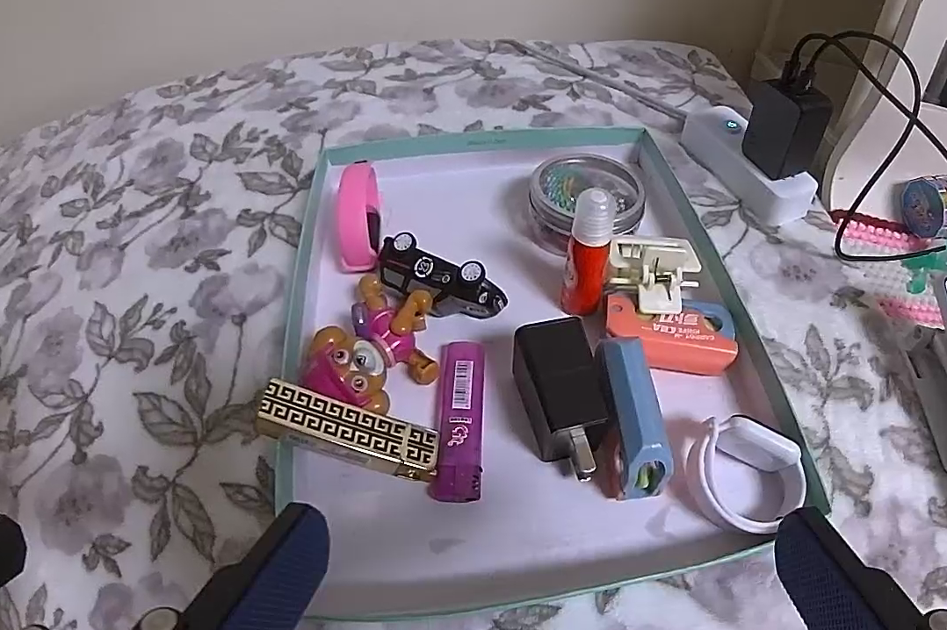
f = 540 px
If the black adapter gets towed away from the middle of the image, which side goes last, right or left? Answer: left
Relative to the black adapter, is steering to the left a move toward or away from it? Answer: away from
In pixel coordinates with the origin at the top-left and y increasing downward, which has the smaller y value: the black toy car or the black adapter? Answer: the black adapter
